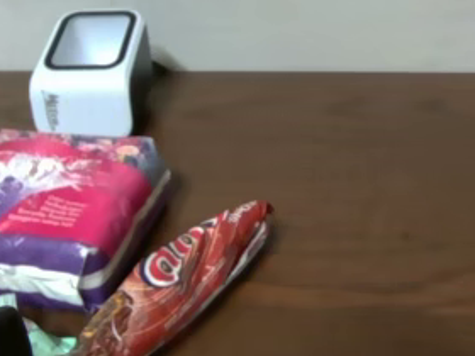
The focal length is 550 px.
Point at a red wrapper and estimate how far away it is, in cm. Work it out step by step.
Position in the image: (182, 277)
Edges: (128, 278), (179, 329)
Apparent size = sqrt((179 - 128)^2 + (329 - 278)^2) = 72 px
True size ≈ 3.8 cm
Distance from the camera = focal length * true size / apparent size = 550 * 3.8 / 72 = 29.0 cm
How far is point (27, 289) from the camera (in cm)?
30.1
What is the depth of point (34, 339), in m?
0.274
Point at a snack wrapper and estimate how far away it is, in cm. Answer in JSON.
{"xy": [31, 226], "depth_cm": 30.0}
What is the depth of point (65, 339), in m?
0.286
